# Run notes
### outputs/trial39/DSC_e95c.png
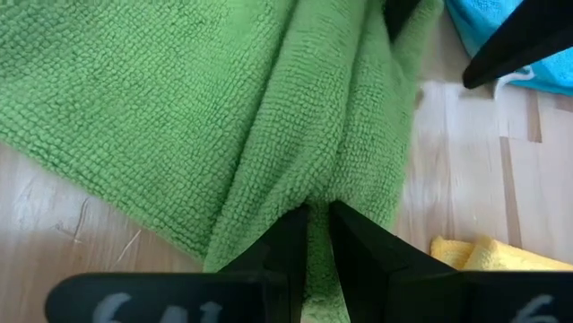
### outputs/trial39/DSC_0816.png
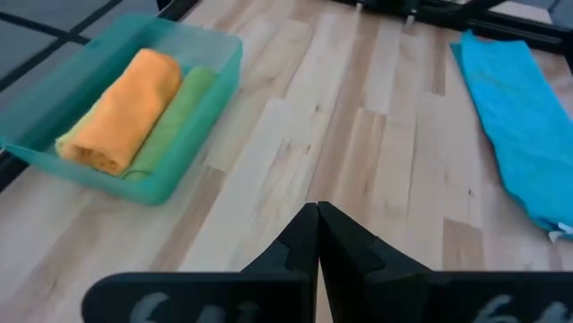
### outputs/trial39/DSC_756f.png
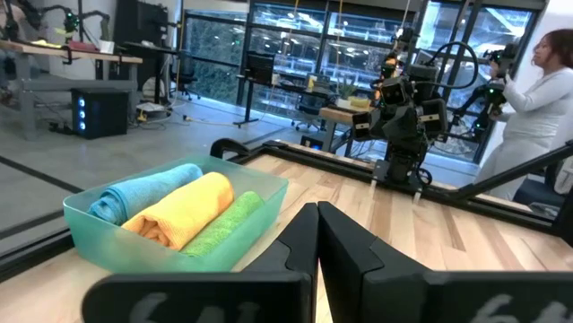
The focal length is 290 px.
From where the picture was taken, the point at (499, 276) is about 34 mm away.
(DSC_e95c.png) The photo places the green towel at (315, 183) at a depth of 99 mm.
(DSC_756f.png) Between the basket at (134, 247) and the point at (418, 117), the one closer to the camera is the basket at (134, 247).
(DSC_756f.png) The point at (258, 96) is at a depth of 4811 mm.
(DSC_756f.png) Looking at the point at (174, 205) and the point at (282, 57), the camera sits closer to the point at (174, 205).
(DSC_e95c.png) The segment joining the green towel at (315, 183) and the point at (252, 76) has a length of 50 mm.
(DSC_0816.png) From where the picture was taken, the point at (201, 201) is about 338 mm away.
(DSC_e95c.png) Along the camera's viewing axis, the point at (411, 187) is 124 mm out.
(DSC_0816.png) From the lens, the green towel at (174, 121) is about 332 mm away.
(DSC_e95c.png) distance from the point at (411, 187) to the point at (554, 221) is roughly 107 mm
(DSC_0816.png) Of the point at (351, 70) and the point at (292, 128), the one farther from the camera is the point at (351, 70).
